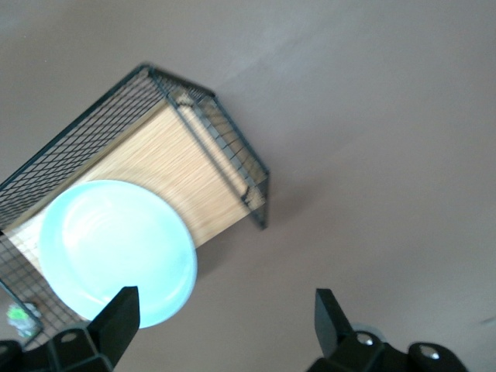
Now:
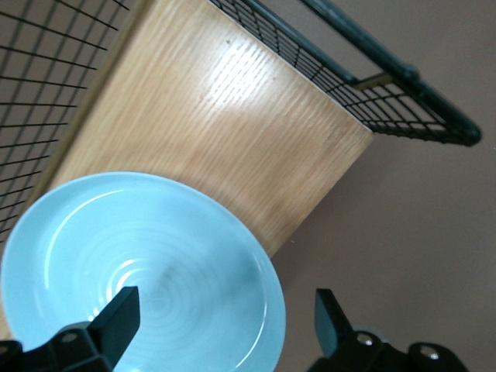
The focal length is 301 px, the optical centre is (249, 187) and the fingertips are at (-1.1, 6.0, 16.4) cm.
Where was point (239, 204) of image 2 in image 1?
[188, 215]
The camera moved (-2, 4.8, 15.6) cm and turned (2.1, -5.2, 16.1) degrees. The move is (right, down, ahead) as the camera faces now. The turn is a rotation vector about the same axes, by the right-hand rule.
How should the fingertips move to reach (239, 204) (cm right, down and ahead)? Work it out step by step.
Match in image 1: (188, 215)
Lens distortion: small
Corrected for the turn = (188, 215) rotated by (-2.1, 5.2, -16.1) degrees = (227, 238)
Parallax in y = 238 - 204 = 34 px
Pixels from centre = 238 - 187 = 51 px
Depth = (focal length * move down - pixels from centre * move ahead) / parallax = (301 * 4.8 - 51 * 15.6) / 34 = (1444.8 - 795.6) / 34 = 649.2 / 34 = 19.1 cm
Right of the camera = (x - centre x) * depth / focal length = (239 - 249) * 19.1 / 301 = -0.6 cm
Down from the camera = (y - centre y) * depth / focal length = (204 - 187) * 19.1 / 301 = 1.1 cm
From the fingertips = (right, down, depth) - fingertips = (-0.6, 1.1, 19.1) - (-1.1, 6.0, 16.4) = (0.5, -4.9, 2.7) cm
Between the fingers? no
